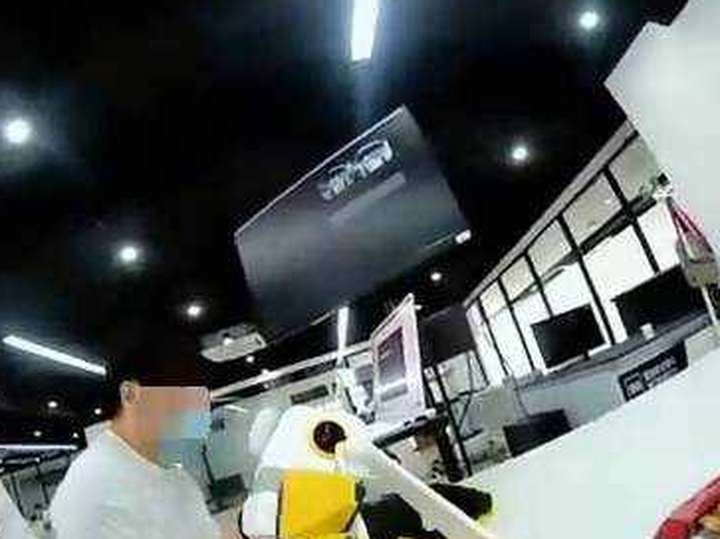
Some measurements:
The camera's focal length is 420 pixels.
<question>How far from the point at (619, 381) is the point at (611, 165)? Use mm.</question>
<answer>Roughly 2388 mm in a straight line.</answer>
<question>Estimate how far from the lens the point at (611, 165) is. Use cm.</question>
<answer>I'd estimate 330.2 cm.</answer>
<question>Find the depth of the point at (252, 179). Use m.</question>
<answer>The depth is 2.999 m.</answer>
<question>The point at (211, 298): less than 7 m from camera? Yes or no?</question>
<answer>yes</answer>
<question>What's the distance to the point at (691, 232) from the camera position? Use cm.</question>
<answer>Looks like 193.8 cm.</answer>
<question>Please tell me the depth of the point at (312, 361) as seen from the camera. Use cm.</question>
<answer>The point at (312, 361) sits about 528.7 cm away.</answer>
